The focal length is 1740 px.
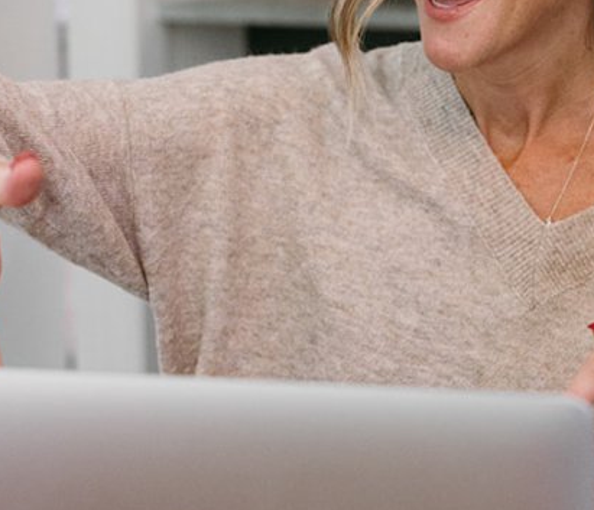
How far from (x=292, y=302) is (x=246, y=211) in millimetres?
89

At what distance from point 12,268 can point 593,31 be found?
6.75 ft

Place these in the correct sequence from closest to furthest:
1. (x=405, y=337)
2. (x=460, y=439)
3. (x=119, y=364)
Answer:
(x=460, y=439) < (x=405, y=337) < (x=119, y=364)

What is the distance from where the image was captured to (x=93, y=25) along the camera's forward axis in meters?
3.25

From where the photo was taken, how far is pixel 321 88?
154 centimetres

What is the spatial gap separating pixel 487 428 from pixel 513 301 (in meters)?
0.65

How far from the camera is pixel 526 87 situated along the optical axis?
1457 mm

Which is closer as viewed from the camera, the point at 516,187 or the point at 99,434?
the point at 99,434

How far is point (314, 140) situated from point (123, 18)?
175cm

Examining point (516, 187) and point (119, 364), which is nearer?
point (516, 187)

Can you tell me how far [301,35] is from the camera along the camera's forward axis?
10.7ft

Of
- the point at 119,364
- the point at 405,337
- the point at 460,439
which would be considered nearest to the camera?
the point at 460,439

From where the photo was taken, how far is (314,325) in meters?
1.49

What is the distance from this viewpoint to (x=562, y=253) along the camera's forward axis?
4.53 feet

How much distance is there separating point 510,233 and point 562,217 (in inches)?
1.7

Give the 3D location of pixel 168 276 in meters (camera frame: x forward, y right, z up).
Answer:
(1.53, -0.11, -0.02)

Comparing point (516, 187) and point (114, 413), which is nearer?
point (114, 413)

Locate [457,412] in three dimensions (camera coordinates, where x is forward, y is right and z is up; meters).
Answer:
(0.75, 0.07, -0.07)

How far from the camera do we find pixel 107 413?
788mm

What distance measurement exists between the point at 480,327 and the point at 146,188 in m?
0.31

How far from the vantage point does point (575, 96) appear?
4.79ft

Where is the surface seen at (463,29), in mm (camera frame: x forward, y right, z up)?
(1400, 134, 182)

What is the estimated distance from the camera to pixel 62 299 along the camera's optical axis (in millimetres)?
3462
